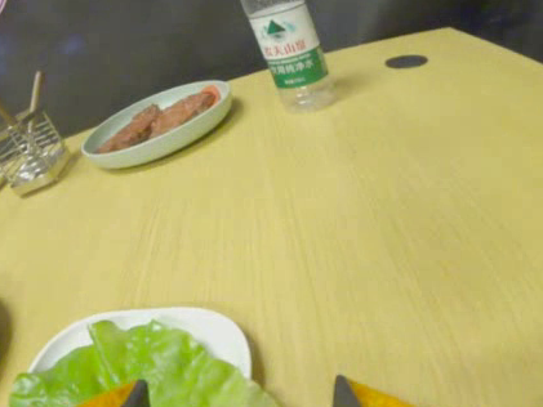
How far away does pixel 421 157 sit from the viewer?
319 millimetres

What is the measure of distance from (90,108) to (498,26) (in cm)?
83.6

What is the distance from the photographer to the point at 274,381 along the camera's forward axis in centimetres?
18.7

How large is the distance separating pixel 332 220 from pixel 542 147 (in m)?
0.186

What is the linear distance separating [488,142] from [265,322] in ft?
0.791

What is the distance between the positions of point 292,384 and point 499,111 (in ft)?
1.075

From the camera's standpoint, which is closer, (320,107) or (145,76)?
(320,107)

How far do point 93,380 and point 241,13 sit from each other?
718 millimetres

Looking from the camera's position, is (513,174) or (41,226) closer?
(513,174)

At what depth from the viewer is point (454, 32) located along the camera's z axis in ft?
2.011

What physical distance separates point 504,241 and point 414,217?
2.47 inches

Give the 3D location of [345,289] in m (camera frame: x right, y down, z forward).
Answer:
(0.041, 0.054, 0.228)

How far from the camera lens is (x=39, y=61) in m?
0.721

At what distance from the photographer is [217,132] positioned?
1.591 ft

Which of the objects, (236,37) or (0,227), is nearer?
(0,227)

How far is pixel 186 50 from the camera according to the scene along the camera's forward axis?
740mm

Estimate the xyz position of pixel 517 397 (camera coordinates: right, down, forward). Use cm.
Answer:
(10.7, 9.2, 13.9)

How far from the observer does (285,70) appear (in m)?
0.424

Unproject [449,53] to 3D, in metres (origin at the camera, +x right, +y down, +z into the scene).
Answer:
(0.251, -0.243, 0.523)

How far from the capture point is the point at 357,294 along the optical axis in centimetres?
22.1

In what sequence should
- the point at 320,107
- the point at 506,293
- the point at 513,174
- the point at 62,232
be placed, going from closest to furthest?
the point at 506,293 → the point at 513,174 → the point at 62,232 → the point at 320,107

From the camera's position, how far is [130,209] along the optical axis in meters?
0.385

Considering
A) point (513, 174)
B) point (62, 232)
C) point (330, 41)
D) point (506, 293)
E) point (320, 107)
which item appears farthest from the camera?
point (330, 41)
